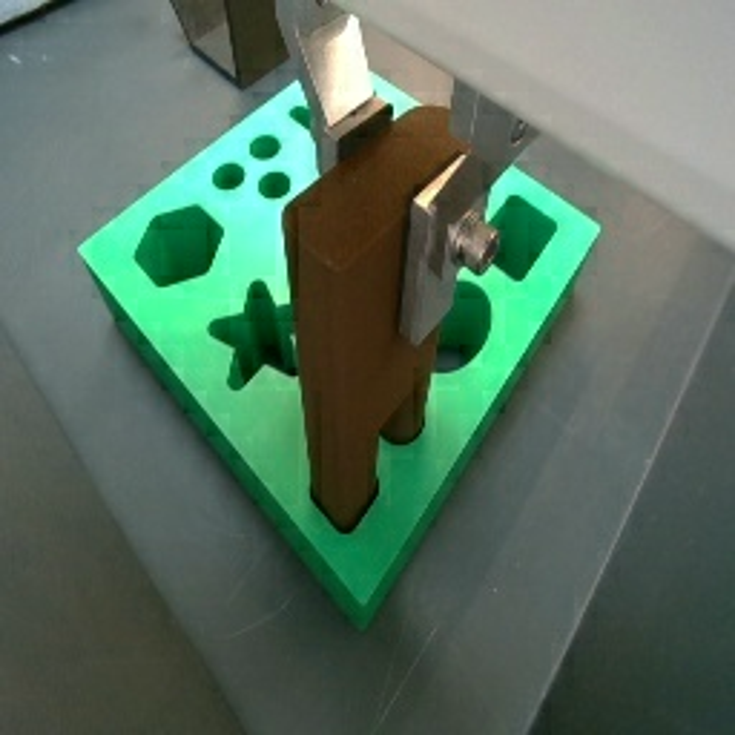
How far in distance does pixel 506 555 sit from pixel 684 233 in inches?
10.41

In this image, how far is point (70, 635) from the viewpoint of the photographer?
19.0cm

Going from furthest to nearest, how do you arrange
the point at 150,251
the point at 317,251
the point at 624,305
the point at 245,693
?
the point at 624,305, the point at 150,251, the point at 245,693, the point at 317,251

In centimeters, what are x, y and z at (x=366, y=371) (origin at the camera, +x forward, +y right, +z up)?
(14.1, 0.2, 0.0)

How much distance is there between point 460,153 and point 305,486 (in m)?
0.13

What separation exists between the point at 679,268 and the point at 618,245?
0.148 feet

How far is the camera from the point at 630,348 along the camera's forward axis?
12.20 inches

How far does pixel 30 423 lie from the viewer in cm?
25.5

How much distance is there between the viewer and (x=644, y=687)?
0.18 m

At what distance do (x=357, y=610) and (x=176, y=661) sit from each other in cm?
8.8

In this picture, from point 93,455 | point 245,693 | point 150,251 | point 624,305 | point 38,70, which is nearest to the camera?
point 245,693

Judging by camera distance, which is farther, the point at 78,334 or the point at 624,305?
the point at 624,305

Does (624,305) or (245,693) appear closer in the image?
(245,693)

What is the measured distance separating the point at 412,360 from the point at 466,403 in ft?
0.25

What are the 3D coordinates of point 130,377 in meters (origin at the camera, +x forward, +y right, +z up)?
(0.292, -0.149, -0.003)

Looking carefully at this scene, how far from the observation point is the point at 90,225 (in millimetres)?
349

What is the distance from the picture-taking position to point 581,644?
229mm

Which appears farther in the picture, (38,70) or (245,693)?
(38,70)

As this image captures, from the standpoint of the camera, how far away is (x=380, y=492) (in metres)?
0.21

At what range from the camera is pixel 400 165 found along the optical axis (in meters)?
0.13

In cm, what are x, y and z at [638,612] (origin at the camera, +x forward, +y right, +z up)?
(21.2, 13.3, -8.7)

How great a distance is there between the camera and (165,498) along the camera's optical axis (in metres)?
0.26

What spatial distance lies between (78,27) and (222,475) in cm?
43.6
